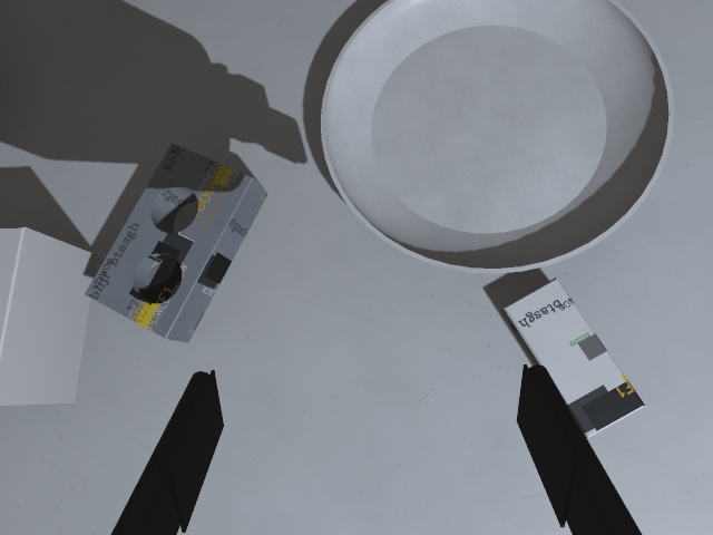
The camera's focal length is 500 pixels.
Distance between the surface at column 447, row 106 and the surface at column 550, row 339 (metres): 0.125
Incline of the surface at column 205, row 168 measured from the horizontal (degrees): 0
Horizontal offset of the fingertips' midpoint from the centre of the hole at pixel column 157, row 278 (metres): 0.125
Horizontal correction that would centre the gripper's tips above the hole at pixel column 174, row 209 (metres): 0.139
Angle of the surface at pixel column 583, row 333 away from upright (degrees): 90
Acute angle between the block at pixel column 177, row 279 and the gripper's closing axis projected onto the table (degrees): 63
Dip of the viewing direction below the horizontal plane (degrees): 74
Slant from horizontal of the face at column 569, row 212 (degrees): 24
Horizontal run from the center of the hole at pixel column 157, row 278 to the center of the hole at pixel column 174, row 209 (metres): 0.035
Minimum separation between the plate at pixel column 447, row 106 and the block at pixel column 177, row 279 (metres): 0.036
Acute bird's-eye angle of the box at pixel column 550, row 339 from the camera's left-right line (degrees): 61
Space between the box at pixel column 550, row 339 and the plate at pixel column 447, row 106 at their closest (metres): 0.007
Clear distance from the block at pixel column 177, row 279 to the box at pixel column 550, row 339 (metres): 0.130
